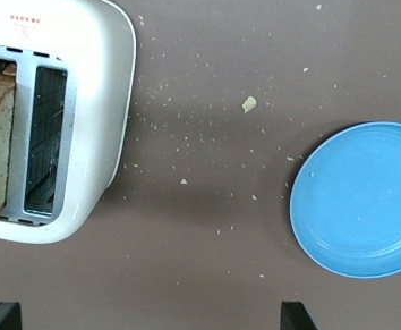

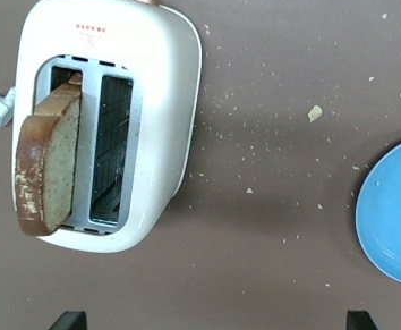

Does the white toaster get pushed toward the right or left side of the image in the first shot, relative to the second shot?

left

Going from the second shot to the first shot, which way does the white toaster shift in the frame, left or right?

left

